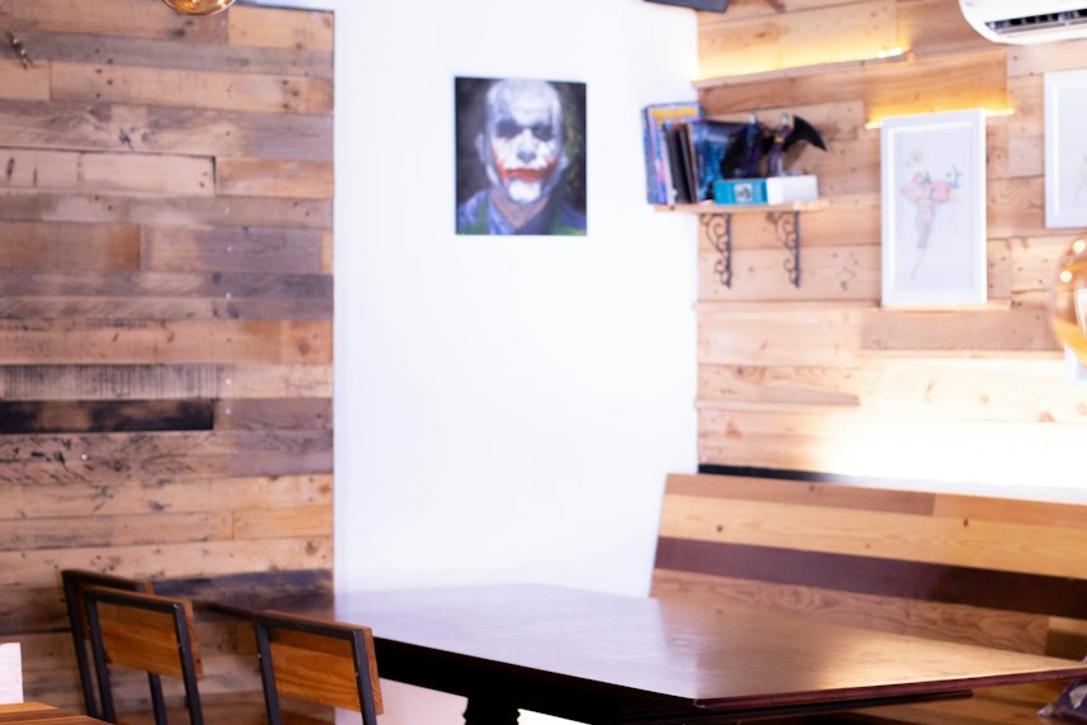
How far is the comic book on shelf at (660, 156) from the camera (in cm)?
642.2
